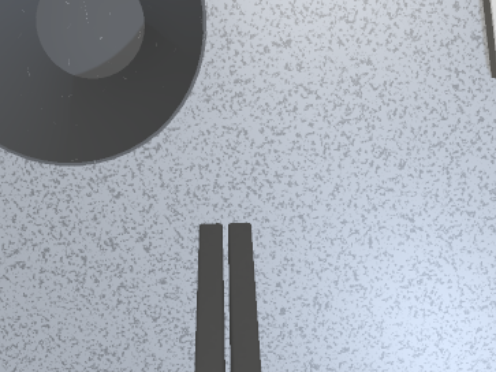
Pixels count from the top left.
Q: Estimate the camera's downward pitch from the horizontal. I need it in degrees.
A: roughly 75°
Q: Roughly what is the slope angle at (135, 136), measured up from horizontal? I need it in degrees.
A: roughly 57°
